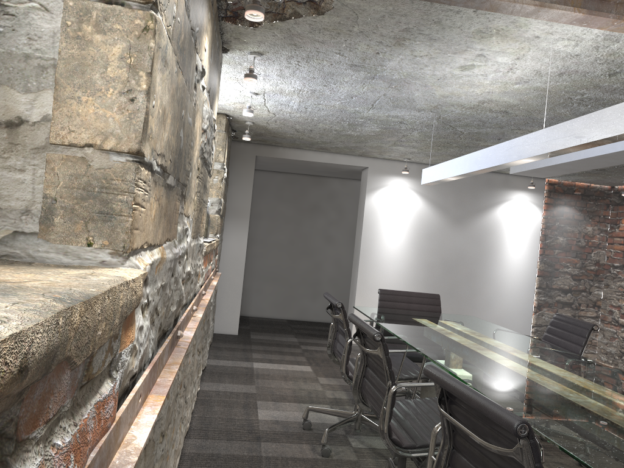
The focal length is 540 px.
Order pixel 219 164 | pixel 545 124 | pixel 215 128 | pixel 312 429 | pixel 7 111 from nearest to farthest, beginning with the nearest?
1. pixel 7 111
2. pixel 215 128
3. pixel 312 429
4. pixel 545 124
5. pixel 219 164

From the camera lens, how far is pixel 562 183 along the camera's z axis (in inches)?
242

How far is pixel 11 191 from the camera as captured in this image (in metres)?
0.97

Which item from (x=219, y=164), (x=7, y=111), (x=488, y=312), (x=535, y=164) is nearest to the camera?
(x=7, y=111)

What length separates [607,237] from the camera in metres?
5.29

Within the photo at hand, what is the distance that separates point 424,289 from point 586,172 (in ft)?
7.00

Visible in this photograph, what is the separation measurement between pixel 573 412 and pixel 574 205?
15.6 ft

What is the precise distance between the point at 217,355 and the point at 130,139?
421 centimetres

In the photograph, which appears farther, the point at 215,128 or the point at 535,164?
the point at 535,164

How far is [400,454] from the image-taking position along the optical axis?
2003 mm

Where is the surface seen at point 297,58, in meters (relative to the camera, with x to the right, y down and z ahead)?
(-0.08, -0.98, 3.00)

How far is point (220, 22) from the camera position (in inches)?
102

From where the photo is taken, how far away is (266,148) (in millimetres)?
6050

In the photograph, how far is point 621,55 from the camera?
251 cm

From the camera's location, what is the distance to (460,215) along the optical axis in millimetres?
6355

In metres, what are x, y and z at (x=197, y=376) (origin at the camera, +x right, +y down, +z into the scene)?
(-0.77, 0.96, 3.62)

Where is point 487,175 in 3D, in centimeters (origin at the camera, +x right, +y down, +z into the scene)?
(207, -70, 639)

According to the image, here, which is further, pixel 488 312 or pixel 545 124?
pixel 488 312

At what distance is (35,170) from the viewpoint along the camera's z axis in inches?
38.8

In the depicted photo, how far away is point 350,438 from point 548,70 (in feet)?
7.63

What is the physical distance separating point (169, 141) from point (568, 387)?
5.47 ft

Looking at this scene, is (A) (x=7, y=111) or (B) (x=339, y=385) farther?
(B) (x=339, y=385)

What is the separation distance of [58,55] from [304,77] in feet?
8.18
